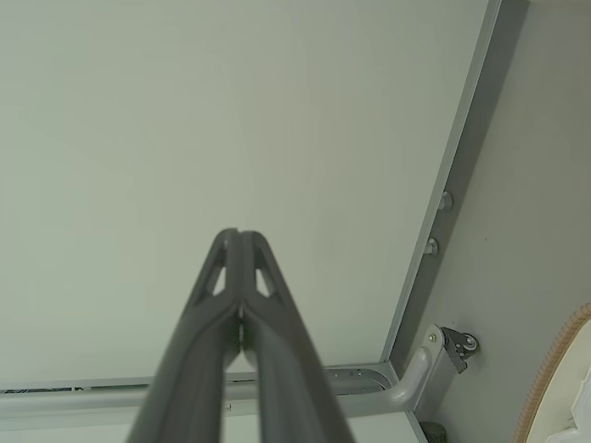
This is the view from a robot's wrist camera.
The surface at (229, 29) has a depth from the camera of 55.2 centimetres.
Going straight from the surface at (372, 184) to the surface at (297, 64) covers 24.7 centimetres.
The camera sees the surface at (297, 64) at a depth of 59.9 centimetres.
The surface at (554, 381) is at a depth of 45.4 centimetres.
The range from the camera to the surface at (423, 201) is 78.1 centimetres.
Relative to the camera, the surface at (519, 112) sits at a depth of 68.3 centimetres.
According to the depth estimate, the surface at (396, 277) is 86.6 centimetres from the camera.
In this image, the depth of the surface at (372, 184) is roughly 73.6 centimetres.
